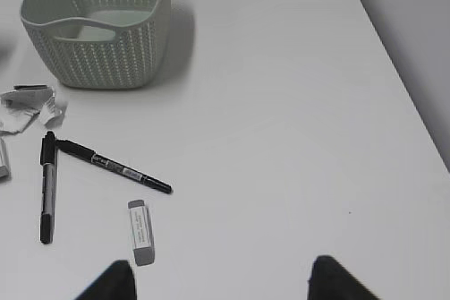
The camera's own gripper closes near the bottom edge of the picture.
Question: I need to line up with the basket @ (x=95, y=44). How far sideways? A rough figure will do. Use a full sentence.
Answer: The sideways correction needed to align the end effector with the basket @ (x=95, y=44) is 13 cm to the left.

Question: What's the straight-line gap from fingertip to the black pen @ (x=67, y=147)? A rough figure will do. Use a full sentence.
Answer: Distance from the claw tips to the black pen @ (x=67, y=147) is estimated at 39 cm.

Question: Along the approach direction, how far must the gripper still advance to reach the basket @ (x=95, y=44)? A rough figure will do. Use a full sentence.
Answer: The approach-axis offset between the TCP and the basket @ (x=95, y=44) is 39 cm.

Question: Find how much the basket @ (x=95, y=44) is above or below the end effector axis, per the wrist camera. A rough figure will do. Use a full sentence.
Answer: In the gripper frame, the basket @ (x=95, y=44)'s up/down displacement from the approach line is 3 cm up.

